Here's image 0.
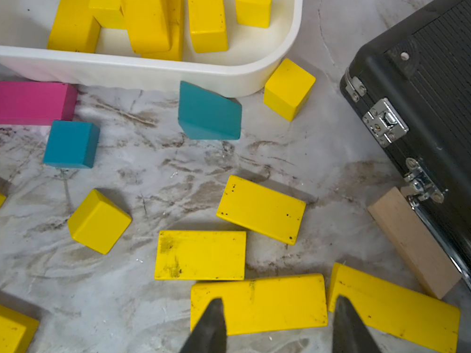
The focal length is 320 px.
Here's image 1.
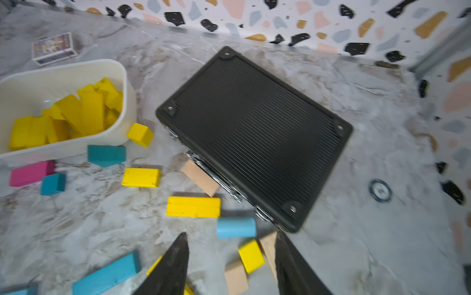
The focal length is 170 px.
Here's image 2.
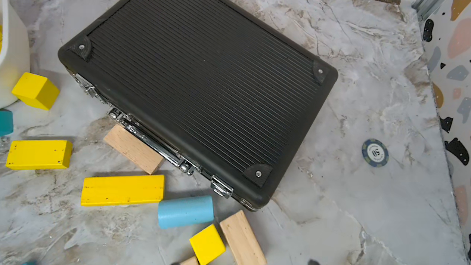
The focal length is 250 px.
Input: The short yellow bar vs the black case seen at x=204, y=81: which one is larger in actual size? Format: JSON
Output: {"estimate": "black case"}
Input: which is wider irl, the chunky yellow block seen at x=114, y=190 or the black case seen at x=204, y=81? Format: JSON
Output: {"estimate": "black case"}
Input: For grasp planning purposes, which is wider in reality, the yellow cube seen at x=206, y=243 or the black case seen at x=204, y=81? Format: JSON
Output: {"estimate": "black case"}
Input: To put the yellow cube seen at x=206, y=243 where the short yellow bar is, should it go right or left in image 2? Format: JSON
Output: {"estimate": "left"}
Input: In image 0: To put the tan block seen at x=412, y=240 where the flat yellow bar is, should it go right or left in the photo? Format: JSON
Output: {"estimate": "left"}
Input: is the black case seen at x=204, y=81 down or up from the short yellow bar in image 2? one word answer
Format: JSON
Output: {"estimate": "up"}
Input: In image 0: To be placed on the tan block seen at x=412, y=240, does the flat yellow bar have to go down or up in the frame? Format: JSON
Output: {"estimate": "up"}
